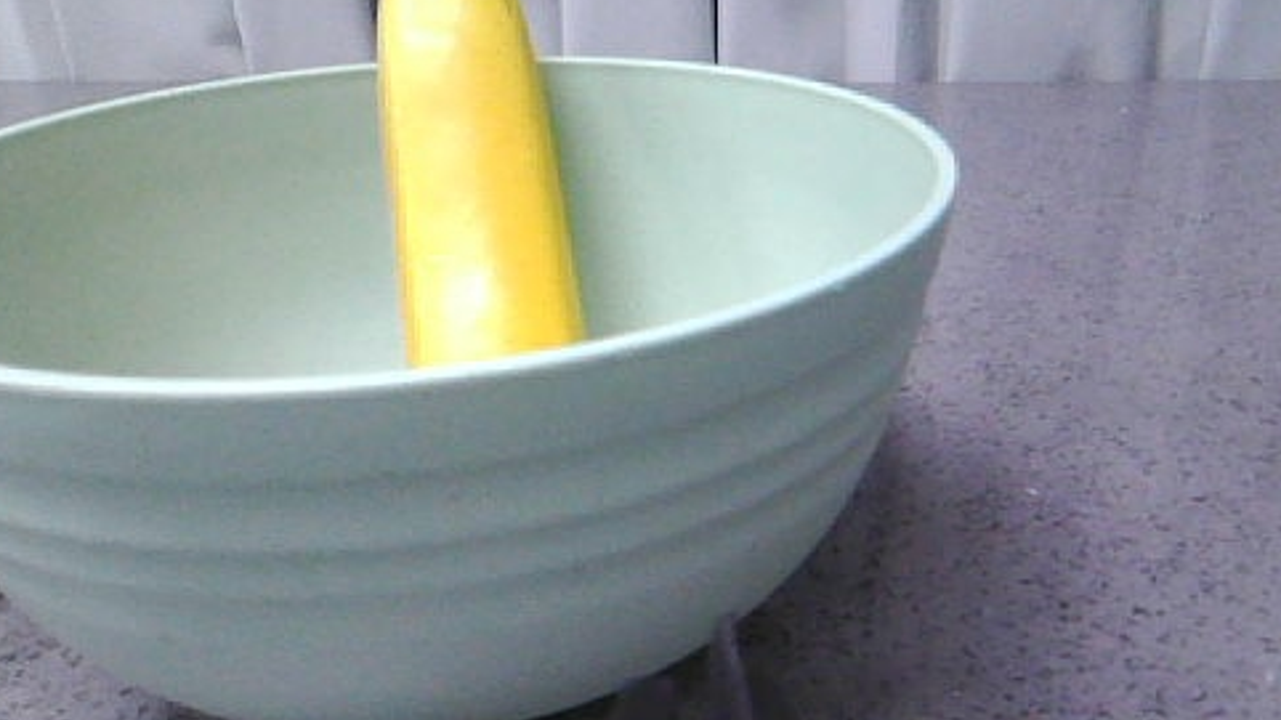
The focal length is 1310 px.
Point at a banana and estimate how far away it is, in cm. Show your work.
Location: (466, 128)
Edge pixels: (383, 151), (551, 125)
Size in pixels = √((551 − 383)² + (151 − 125)²) = 170 px
True size ≈ 3.8 cm
Distance = focal length × true size / size in pixels = 1310 × 3.8 / 170 = 29.3 cm
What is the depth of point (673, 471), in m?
0.183
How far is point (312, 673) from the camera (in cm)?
19.3
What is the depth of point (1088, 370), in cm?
38.1
